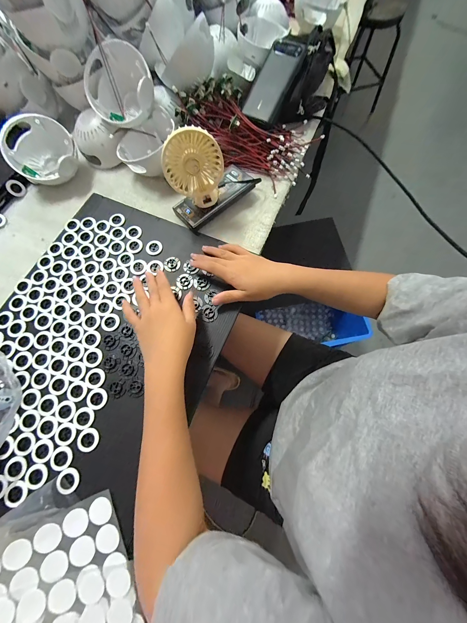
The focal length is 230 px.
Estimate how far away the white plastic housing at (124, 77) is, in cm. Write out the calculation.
Endpoints: (118, 39), (118, 128)
Actual size ≈ 15.8 cm
Size in the image = 128 - 39 = 89 px
Depth = focal length * actual size / size in the image = 230 * 15.8 / 89 = 40.8 cm
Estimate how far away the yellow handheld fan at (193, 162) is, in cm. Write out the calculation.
Endpoints: (199, 127), (199, 208)
Actual size ≈ 12.4 cm
Size in the image = 208 - 127 = 81 px
Depth = focal length * actual size / size in the image = 230 * 12.4 / 81 = 35.2 cm
